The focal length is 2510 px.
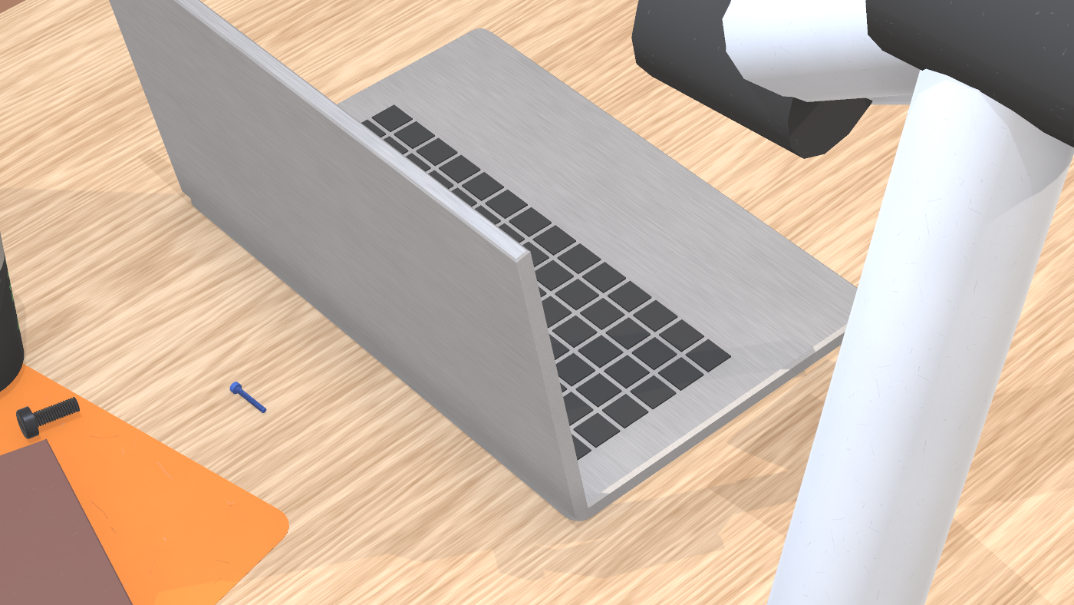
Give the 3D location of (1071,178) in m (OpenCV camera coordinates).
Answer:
(0.291, -0.067, 1.366)

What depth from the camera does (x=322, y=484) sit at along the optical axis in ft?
3.953

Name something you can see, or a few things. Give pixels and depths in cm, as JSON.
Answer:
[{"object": "bolt", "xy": [238, 390], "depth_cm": 124.4}]

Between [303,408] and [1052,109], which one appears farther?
[303,408]

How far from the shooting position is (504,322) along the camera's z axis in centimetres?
108.5

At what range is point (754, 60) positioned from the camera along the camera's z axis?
890 mm

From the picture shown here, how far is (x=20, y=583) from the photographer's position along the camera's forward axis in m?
1.134

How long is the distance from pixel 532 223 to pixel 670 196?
77 mm

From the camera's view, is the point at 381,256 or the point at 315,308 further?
the point at 315,308

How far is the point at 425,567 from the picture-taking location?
116.8cm

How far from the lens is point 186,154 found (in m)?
1.297

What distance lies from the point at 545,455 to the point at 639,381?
0.100 meters

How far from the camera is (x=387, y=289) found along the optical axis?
118.2 cm

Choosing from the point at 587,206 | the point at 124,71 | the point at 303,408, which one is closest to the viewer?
the point at 303,408

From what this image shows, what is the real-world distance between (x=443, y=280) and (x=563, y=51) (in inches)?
14.32

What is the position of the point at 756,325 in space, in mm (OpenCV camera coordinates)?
(111, 11, 1267)

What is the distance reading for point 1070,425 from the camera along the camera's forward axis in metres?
1.234

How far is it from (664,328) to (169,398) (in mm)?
250
